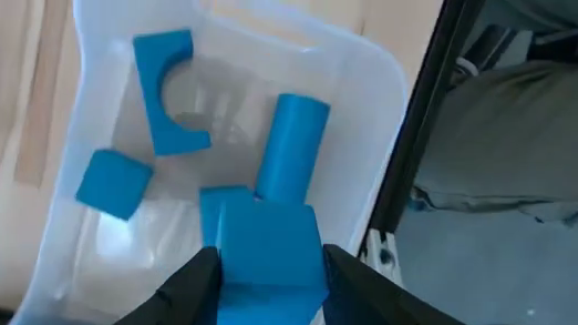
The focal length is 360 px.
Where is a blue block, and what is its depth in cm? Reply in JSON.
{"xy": [117, 176], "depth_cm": 18.7}
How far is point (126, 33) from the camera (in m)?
0.21
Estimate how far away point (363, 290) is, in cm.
7.7
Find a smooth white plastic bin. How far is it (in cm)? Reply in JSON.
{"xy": [270, 53], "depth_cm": 21.9}
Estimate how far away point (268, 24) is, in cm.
21.5
